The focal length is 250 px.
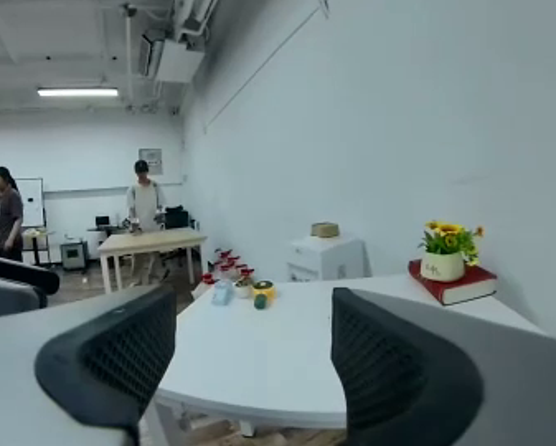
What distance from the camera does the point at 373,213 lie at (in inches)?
47.68

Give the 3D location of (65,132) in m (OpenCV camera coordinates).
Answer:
(-4.362, -1.646, 3.787)

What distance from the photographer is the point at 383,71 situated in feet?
3.176

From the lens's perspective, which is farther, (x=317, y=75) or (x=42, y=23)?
(x=42, y=23)

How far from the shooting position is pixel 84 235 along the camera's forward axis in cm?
419.4

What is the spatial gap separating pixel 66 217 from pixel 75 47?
10.612 feet

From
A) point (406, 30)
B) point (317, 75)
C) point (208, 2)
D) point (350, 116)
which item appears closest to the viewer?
point (406, 30)

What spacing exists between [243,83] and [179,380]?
241.2 centimetres

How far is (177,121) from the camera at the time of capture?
4972 millimetres

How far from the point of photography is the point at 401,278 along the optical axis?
0.890 m

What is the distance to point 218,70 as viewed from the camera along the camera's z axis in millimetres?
2712

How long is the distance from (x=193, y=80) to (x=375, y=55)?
12.488ft

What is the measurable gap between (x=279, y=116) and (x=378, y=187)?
99.0 centimetres

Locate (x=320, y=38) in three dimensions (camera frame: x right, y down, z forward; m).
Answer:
(0.288, -1.084, 1.228)

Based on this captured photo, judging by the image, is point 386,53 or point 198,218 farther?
point 198,218

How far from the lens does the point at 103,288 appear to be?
10.693 feet

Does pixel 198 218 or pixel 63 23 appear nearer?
pixel 63 23

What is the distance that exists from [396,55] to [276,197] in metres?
1.339

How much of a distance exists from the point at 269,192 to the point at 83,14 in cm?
335.9

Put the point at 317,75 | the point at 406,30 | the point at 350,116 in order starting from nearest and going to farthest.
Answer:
the point at 406,30 → the point at 350,116 → the point at 317,75

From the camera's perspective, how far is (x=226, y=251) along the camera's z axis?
2.962m

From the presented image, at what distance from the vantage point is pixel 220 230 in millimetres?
3376

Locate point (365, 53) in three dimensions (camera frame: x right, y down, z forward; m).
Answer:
(0.457, -0.806, 1.017)
